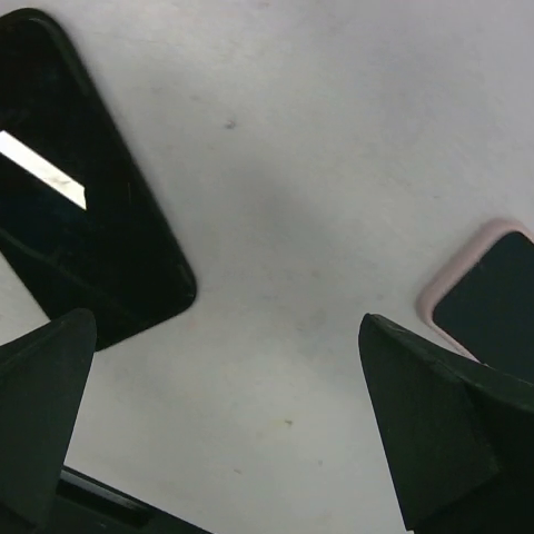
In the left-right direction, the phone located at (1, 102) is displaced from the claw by 9.6 cm to the left.
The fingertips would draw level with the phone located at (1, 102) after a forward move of 8.8 cm.
